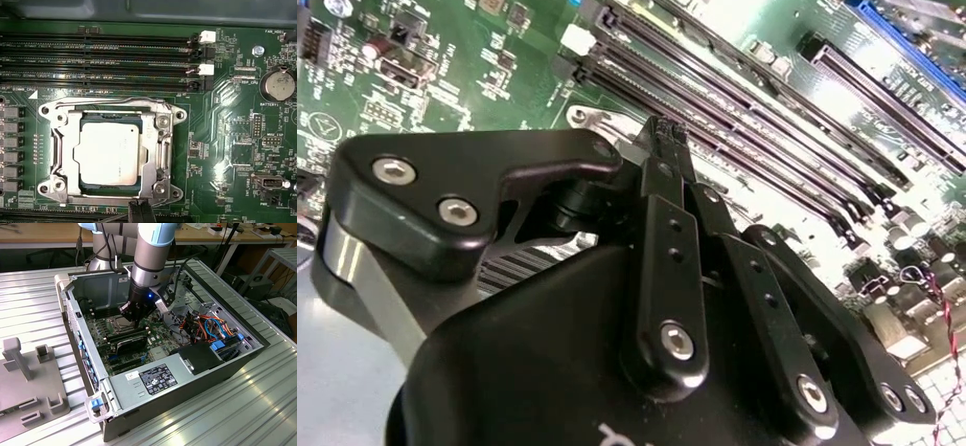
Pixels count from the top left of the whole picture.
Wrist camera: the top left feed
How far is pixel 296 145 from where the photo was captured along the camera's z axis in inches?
7.23

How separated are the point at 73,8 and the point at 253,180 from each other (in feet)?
0.561

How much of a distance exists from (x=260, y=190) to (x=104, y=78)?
0.443ft

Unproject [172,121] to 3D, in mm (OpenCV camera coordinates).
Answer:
(16, 7, 172)

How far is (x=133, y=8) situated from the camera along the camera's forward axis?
15.9 centimetres

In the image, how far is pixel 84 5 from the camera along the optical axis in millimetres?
159

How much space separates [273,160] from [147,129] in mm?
93

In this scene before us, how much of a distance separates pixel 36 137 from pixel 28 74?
44mm

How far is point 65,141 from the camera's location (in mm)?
165

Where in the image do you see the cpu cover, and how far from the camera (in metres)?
[157, 155], 0.170 metres

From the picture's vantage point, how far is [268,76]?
0.178m

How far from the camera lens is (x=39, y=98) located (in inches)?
6.71

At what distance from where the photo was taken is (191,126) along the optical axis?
7.01 inches

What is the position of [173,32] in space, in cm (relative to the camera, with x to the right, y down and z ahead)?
(1.7, -5.3, 17.7)

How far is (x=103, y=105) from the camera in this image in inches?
6.76
